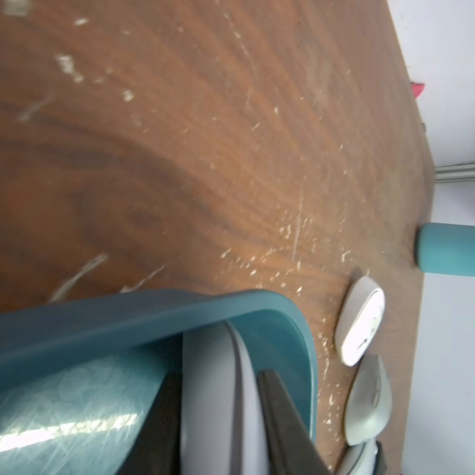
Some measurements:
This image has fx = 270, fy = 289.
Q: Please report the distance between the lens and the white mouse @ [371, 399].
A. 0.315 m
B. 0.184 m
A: A.
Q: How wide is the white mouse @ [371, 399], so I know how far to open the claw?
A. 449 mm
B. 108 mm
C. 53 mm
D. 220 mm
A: C.
